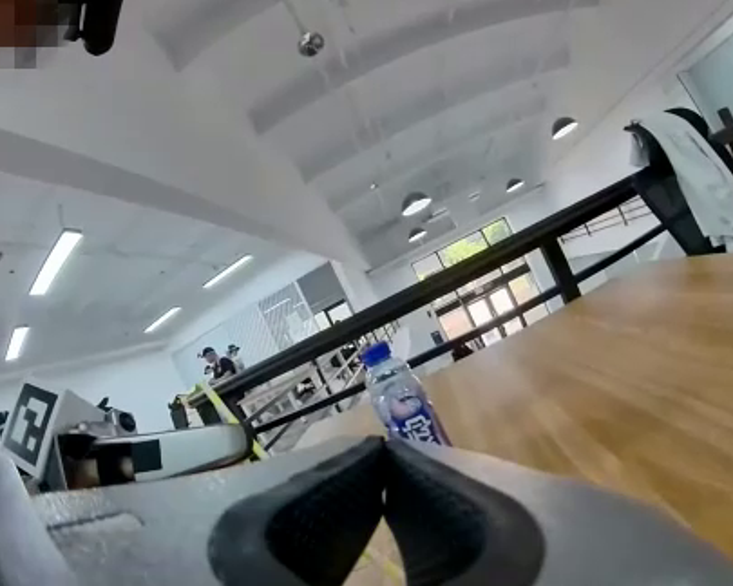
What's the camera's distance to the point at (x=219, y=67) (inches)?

It's roughly 86.3 in from the lens.

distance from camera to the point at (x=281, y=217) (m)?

It's about 2.999 m away.

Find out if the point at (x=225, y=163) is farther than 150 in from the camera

No.

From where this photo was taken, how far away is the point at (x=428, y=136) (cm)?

The point at (x=428, y=136) sits about 485.8 cm away.

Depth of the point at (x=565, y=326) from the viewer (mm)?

Maybe 591 mm.

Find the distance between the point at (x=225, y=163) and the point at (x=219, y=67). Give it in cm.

Estimated: 117.4 cm.

